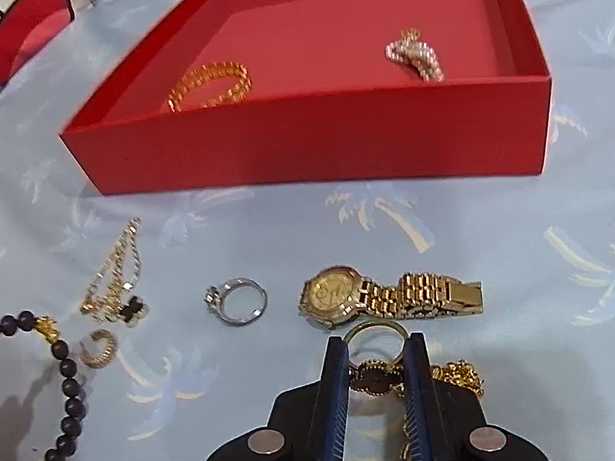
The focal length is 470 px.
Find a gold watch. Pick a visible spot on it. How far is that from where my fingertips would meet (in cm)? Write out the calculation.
Where the fingertips would meet: at (381, 366), depth ≈ 12.9 cm
Gold watch: at (338, 294), depth ≈ 16.2 cm
Ahead = object depth - fingertip depth = 16.2 - 12.9 = 3.3 cm
Right of the fingertips ≈ -1.5 cm
Down from the fingertips ≈ -1.7 cm
Total distance = sqrt(ahead^2 + right^2 + down^2) = sqrt(3.3^2 + (-1.5)^2 + (-1.7)^2) = 4.0 cm
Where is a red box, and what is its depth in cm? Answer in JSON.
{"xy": [309, 20], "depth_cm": 33.3}
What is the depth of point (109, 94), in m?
0.239
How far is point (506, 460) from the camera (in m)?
0.073
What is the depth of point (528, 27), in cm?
19.2
